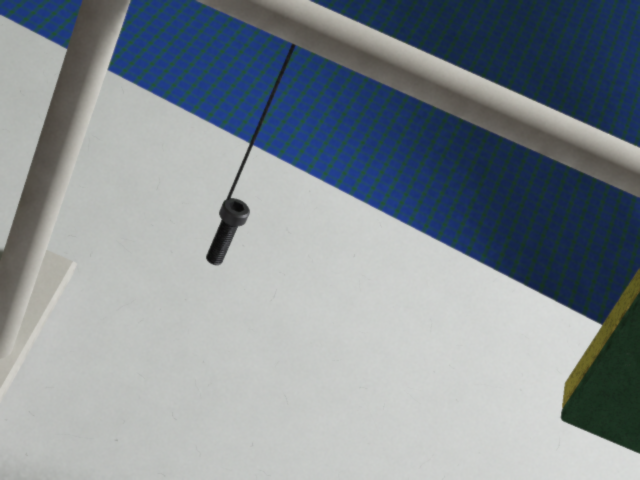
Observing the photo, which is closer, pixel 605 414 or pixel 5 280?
pixel 605 414

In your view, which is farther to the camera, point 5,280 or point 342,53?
point 5,280

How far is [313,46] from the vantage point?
0.613m

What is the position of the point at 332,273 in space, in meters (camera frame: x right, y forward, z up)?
(0.007, 0.904, -0.019)

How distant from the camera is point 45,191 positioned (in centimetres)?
68.2

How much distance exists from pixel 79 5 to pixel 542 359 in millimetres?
1678

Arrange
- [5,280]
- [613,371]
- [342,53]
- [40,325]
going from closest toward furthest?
1. [342,53]
2. [613,371]
3. [5,280]
4. [40,325]

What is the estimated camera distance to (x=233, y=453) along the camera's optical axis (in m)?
0.774

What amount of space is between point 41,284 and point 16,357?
0.054 m

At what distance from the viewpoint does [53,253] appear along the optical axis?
2.675 feet

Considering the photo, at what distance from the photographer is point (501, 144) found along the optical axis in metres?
2.593

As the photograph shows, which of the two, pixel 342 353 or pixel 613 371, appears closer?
pixel 613 371

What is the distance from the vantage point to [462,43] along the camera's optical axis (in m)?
2.794

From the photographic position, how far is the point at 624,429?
0.671 metres

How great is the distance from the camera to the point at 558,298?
7.662ft

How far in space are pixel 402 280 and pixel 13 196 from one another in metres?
0.230

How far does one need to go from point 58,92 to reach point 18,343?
0.159 metres

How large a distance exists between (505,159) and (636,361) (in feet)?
6.337

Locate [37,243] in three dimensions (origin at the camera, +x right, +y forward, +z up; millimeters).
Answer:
(-126, 702, -2)

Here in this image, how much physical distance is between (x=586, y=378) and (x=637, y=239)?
1911 mm

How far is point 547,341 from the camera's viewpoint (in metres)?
0.928

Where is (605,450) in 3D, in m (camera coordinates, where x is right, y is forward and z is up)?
(0.159, 0.875, -0.117)

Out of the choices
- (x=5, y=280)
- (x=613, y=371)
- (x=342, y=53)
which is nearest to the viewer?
(x=342, y=53)
